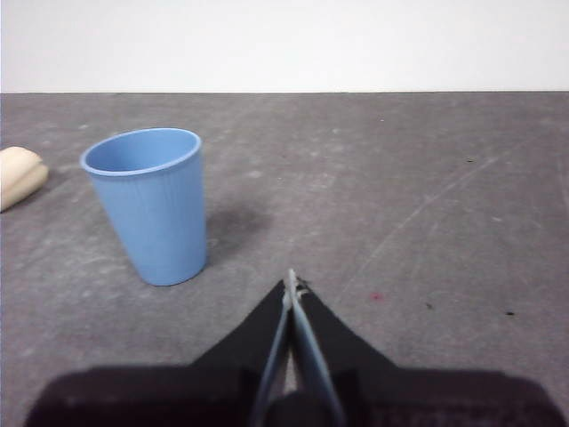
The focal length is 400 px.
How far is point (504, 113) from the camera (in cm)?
59.4
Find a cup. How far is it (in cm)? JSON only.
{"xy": [153, 203], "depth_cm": 26.0}
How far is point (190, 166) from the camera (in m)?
0.276
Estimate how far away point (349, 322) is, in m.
0.281
